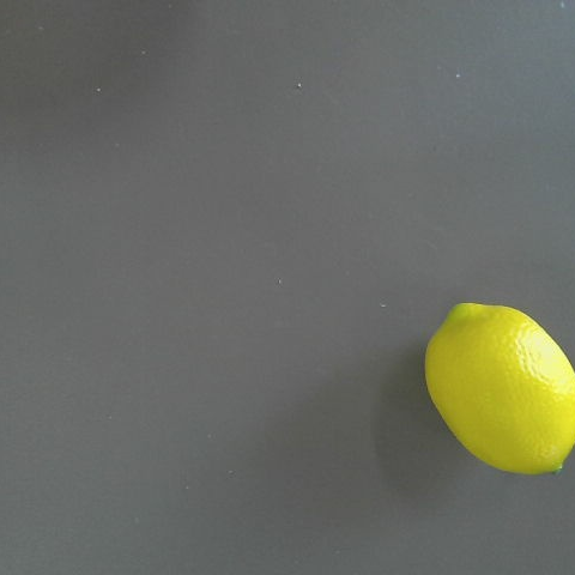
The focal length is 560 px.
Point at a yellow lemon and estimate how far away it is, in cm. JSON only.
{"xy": [503, 386], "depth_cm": 25.4}
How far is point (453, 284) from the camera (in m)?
0.311
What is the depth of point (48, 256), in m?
0.310
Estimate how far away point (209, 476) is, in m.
0.306
